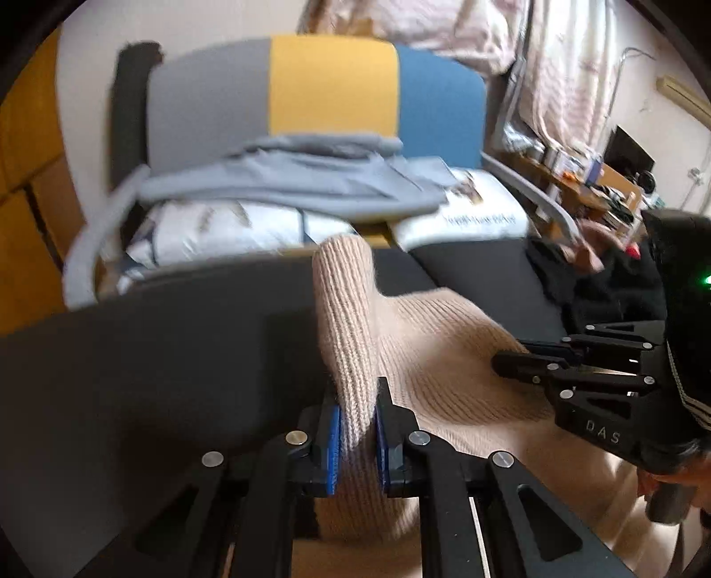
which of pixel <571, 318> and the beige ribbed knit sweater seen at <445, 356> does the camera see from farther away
Pixel <571, 318> is the farther one.

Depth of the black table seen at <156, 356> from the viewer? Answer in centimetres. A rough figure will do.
It's 19 centimetres away.

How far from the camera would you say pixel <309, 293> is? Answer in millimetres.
It's about 254 millimetres away.

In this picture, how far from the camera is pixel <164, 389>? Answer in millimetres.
Somewhere near 173 millimetres.

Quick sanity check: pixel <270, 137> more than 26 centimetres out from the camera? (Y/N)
Y

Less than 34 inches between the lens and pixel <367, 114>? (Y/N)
Y

